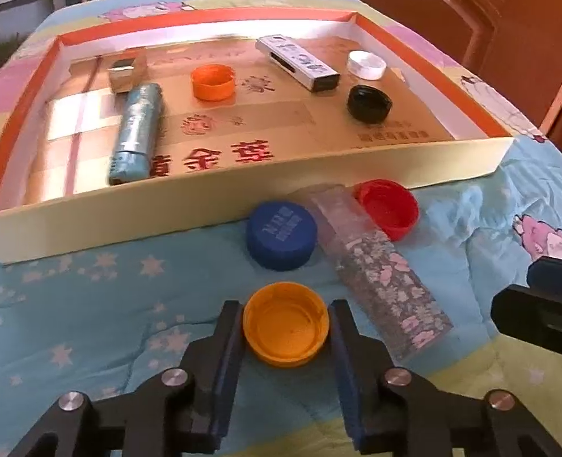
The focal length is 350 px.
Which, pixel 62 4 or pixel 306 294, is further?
pixel 62 4

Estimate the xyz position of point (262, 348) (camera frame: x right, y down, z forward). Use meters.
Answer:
(-0.006, 0.041, 0.115)

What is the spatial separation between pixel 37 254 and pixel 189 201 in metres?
0.076

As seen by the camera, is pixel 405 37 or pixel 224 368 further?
pixel 405 37

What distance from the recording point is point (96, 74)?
0.235 metres

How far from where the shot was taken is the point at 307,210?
5.94 inches

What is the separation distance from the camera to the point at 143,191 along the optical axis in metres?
0.125

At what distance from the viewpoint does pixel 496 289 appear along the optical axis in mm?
146

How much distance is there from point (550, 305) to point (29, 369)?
0.628ft

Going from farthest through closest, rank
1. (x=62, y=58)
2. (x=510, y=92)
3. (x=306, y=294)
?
(x=510, y=92), (x=62, y=58), (x=306, y=294)

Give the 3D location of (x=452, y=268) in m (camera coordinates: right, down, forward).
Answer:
(0.082, 0.020, 0.152)

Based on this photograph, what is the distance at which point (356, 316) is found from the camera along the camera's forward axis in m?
0.132

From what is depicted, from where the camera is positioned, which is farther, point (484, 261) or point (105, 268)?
point (484, 261)

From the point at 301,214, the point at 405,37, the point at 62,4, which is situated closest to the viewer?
the point at 301,214

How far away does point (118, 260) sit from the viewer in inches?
5.42

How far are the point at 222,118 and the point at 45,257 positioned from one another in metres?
0.129

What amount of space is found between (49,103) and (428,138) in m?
0.273

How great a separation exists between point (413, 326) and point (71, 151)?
0.645 ft

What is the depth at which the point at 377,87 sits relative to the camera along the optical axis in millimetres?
250

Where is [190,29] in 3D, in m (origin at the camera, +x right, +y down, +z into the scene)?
(-0.084, -0.182, 0.275)

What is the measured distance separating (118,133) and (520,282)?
23.1 cm

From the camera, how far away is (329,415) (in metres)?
0.109

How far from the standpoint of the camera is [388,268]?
5.05 inches
